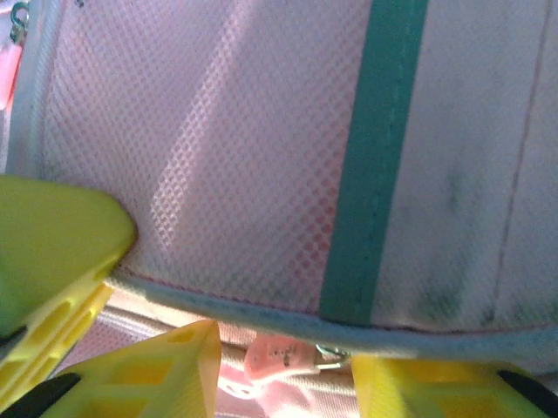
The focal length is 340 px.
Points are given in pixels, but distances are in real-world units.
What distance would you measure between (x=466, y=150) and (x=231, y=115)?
5.0 cm

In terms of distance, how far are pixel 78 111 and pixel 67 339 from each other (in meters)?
0.059

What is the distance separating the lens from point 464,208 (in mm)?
66

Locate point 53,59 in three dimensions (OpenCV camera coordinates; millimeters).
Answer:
(-61, -41, 90)

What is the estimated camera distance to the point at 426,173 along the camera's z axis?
0.216ft

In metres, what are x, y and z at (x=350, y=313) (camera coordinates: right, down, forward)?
(0.013, 0.019, 0.065)

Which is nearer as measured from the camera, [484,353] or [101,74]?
[484,353]

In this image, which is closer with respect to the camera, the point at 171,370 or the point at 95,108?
the point at 171,370

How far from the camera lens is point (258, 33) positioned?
77 millimetres

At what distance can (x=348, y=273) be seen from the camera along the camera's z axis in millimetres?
65

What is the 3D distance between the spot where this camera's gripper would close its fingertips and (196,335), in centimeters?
2.5

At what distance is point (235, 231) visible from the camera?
0.076 metres

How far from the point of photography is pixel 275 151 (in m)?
0.074

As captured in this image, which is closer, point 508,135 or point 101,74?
point 508,135

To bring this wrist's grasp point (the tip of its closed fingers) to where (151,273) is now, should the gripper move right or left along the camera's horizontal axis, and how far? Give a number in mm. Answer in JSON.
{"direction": "left", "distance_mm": 33}

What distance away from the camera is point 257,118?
0.076m

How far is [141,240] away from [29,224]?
0.025 meters

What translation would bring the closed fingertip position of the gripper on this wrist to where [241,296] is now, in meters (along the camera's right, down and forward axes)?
(-0.010, -0.016, -0.017)

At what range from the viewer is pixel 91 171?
0.090 metres

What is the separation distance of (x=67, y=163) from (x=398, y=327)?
0.300ft

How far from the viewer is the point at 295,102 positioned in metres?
0.073

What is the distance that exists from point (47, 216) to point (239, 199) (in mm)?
39

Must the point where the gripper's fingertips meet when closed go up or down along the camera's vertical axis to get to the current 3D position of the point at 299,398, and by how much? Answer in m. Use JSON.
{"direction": "down", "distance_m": 0.027}

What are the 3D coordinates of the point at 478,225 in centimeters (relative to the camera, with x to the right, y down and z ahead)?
(3.9, 0.3, 6.6)
